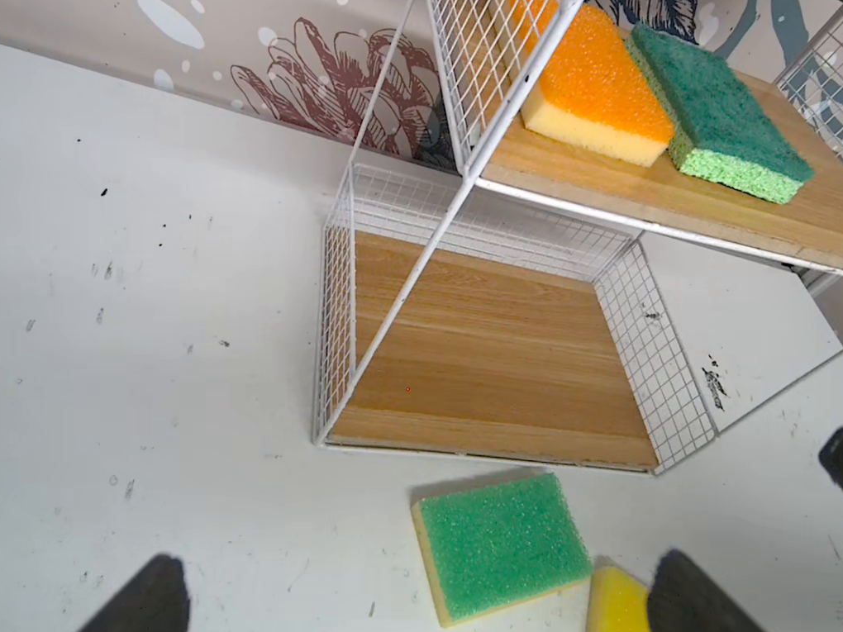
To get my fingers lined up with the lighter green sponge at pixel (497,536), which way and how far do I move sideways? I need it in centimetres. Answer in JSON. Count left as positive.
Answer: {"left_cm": -5.9}
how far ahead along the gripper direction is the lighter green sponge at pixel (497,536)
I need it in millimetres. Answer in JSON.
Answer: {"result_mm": 196}
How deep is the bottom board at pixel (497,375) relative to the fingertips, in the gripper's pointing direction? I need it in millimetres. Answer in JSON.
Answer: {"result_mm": 317}
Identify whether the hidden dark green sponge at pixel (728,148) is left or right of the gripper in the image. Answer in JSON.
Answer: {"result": "right"}
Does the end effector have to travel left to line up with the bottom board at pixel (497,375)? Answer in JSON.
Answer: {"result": false}
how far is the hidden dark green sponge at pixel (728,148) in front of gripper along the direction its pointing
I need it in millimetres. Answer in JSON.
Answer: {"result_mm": 205}
